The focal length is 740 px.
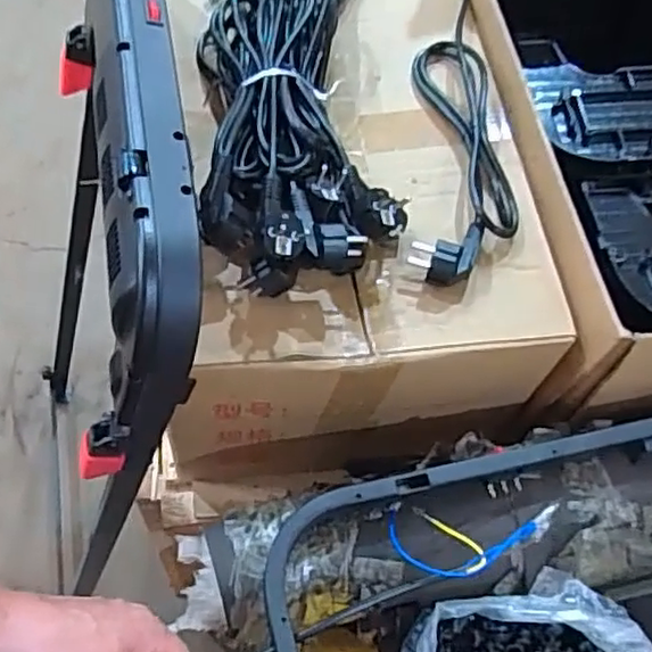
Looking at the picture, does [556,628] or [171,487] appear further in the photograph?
[171,487]

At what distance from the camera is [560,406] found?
665 millimetres

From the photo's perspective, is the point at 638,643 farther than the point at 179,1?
No

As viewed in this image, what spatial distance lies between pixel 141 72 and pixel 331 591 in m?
0.423

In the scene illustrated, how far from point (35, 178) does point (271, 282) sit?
4.621 feet

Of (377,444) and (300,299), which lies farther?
(377,444)

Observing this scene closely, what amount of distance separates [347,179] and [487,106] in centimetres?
20.6

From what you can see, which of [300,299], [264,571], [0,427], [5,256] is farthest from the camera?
[5,256]

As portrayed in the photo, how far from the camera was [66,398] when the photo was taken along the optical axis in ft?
4.903

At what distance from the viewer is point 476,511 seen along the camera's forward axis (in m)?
0.593

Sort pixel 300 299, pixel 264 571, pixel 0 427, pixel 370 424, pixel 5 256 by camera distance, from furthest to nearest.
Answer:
pixel 5 256 > pixel 0 427 > pixel 370 424 > pixel 300 299 > pixel 264 571

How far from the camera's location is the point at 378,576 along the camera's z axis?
560mm

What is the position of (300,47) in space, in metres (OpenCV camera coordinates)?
(-0.024, -0.261, 0.707)

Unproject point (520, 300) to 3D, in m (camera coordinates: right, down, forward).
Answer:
(0.160, -0.020, 0.616)

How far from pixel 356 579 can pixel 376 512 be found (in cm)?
5.3

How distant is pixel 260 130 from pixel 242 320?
159mm

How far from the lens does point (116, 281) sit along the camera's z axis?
503mm

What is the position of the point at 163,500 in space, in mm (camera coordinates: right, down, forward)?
(-173, 185, 770)

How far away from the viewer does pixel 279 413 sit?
63.7 centimetres

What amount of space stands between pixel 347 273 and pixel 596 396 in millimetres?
241

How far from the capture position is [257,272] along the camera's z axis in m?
0.570

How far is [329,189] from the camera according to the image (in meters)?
0.603

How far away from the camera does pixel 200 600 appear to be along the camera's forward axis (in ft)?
1.842
